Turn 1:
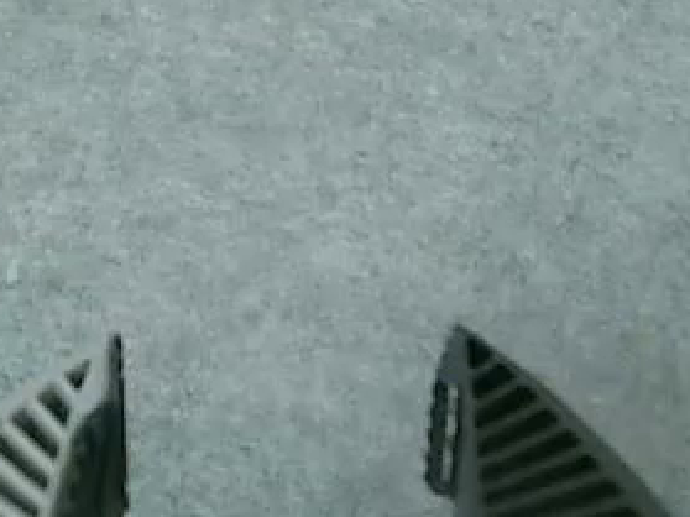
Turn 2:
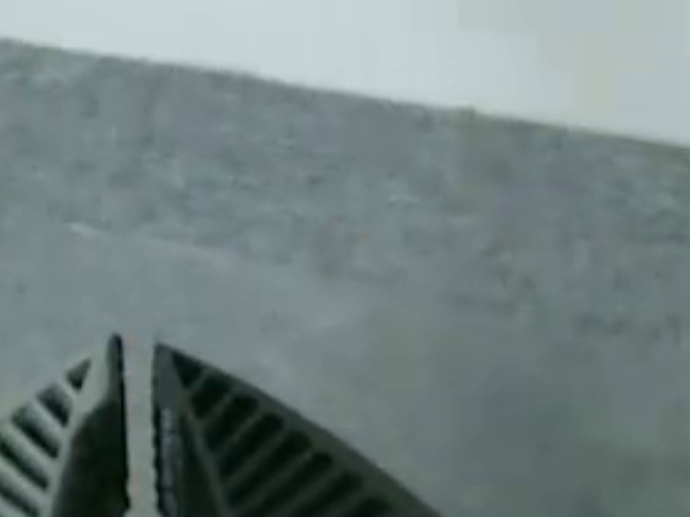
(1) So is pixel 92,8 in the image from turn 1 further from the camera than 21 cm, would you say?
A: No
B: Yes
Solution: B
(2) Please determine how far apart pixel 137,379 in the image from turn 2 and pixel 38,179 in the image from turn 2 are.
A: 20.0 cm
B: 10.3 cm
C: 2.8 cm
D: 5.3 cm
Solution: B
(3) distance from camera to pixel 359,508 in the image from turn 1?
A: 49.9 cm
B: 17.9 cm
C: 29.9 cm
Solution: C
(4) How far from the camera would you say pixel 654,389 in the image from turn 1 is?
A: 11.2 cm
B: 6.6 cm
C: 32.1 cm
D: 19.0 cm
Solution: C
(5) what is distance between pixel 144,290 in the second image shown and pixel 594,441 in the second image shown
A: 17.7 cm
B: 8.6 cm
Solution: A
